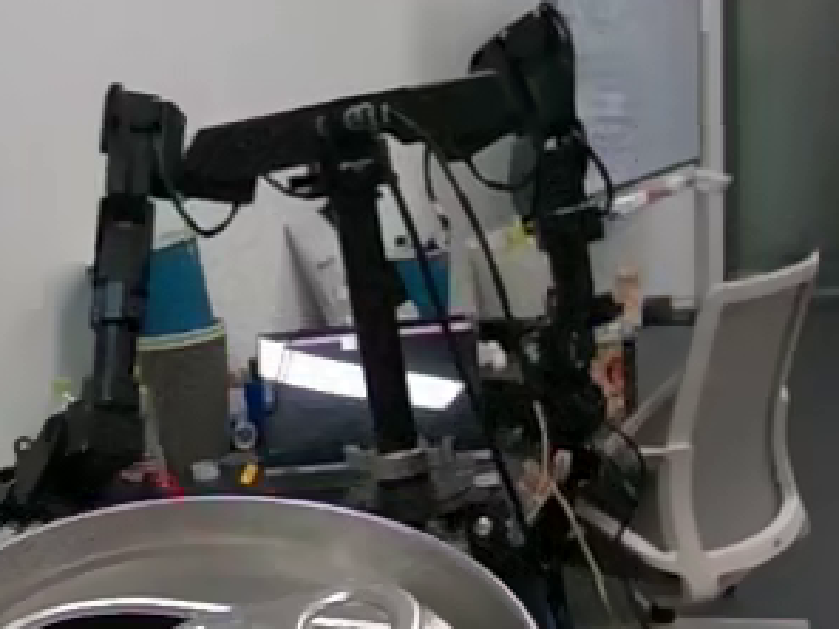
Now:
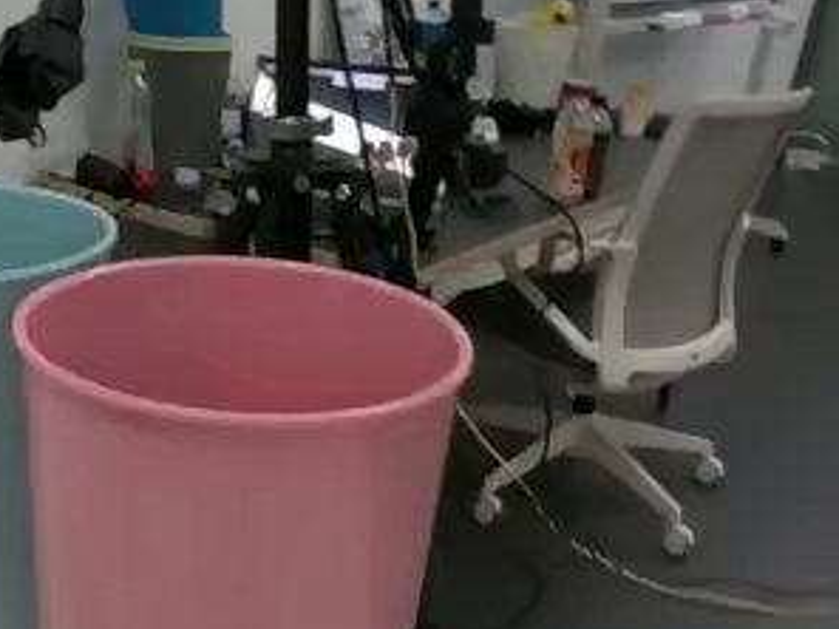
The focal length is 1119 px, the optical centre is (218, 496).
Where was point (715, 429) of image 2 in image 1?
[799, 607]
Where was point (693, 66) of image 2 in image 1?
[648, 241]
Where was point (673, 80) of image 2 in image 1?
[628, 257]
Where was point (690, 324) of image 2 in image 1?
[758, 510]
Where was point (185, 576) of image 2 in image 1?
out of view
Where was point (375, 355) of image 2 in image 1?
out of view
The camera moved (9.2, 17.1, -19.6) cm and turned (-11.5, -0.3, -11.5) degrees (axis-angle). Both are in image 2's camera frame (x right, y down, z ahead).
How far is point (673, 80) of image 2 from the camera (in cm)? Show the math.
Same point in image 1: (628, 257)
Lens distortion: small
Without the rotation = (628, 257) rotated by (11.5, 0.3, 11.5) degrees = (724, 105)
Disparity in x = 724 − 673 = 51 px
Pixels from centre = 724 − 218 = 506 px
Depth = (focal length × move right − pixels from centre × move ahead) ÷ disparity = (1119 × 9.2 − 506 × (-19.6)) ÷ 51 = (10294.8 − (-9917.6)) ÷ 51 = 20212.4 ÷ 51 = 396.3 cm
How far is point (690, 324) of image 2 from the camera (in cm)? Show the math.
Same point in image 1: (758, 510)
Lens distortion: small
Without the rotation = (758, 510) rotated by (11.5, 0.3, 11.5) degrees = (778, 395)
Disparity in x = 778 − 690 = 88 px
Pixels from centre = 778 − 218 = 560 px
Depth = (focal length × move right − pixels from centre × move ahead) ÷ disparity = (1119 × 9.2 − 560 × (-19.6)) ÷ 88 = (10294.8 − (-10976)) ÷ 88 = 21270.8 ÷ 88 = 241.7 cm
